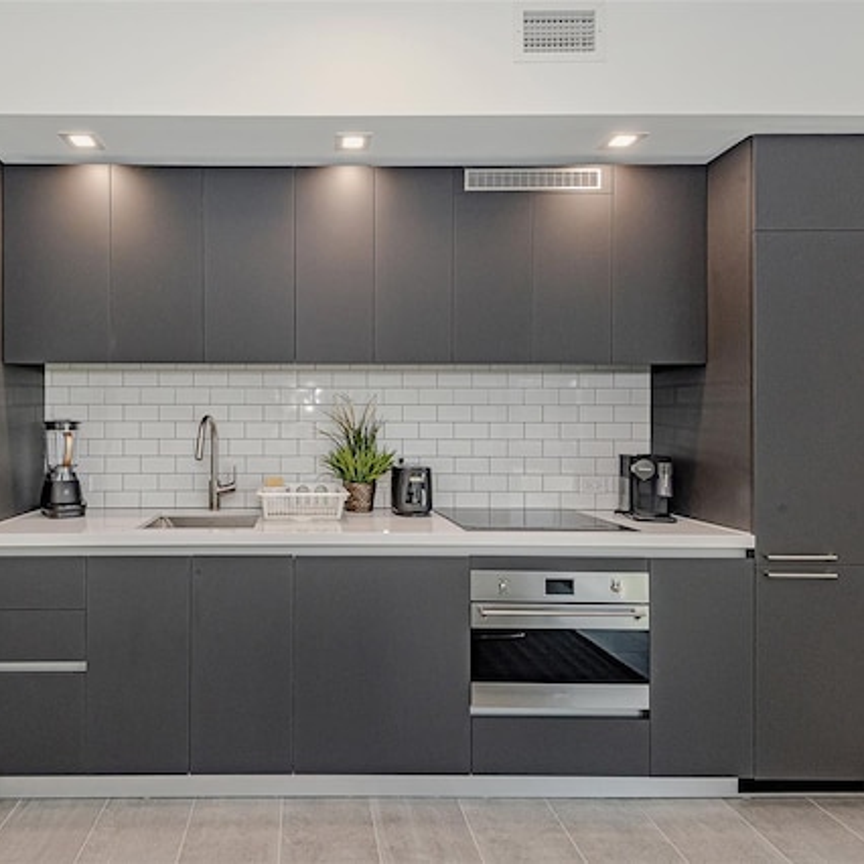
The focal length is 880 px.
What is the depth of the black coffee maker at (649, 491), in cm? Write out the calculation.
Opposite edges: (647, 453), (647, 520)
Actual size ~ 26.0 cm
Size in pixels = 520 - 453 = 67 px
Distance from the camera = focal length * actual size / size in pixels = 880 * 26.0 / 67 = 341.5 cm
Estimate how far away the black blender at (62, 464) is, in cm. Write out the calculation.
Opposite edges: (58, 420), (63, 517)
Actual size ~ 38.4 cm
Size in pixels = sqrt((63 - 58)**2 + (517 - 420)**2) = 97 px
Distance from the camera = focal length * actual size / size in pixels = 880 * 38.4 / 97 = 348.4 cm
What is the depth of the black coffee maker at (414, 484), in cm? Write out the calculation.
Opposite edges: (405, 459), (405, 515)
Actual size ~ 22.6 cm
Size in pixels = 515 - 459 = 56 px
Distance from the camera = focal length * actual size / size in pixels = 880 * 22.6 / 56 = 355.1 cm
